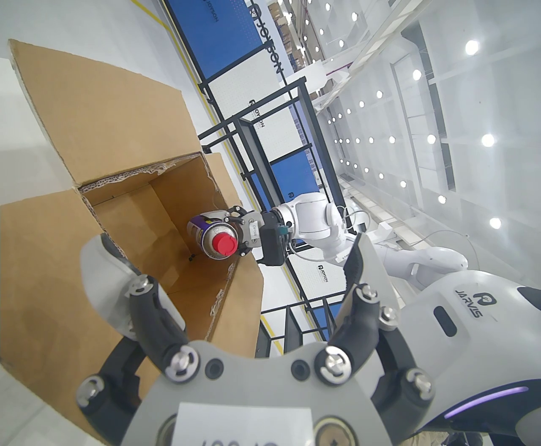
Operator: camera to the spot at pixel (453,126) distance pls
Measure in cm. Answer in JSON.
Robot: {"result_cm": 358.5}
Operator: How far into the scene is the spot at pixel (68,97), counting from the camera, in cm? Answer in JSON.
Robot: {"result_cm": 16.5}
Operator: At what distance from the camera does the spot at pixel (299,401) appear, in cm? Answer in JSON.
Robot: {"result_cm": 5.1}
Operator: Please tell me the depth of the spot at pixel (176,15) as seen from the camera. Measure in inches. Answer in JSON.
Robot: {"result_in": 99.4}
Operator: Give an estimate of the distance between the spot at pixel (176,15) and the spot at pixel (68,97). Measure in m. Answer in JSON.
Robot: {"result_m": 3.749}
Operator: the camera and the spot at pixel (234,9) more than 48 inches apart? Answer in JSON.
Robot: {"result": true}
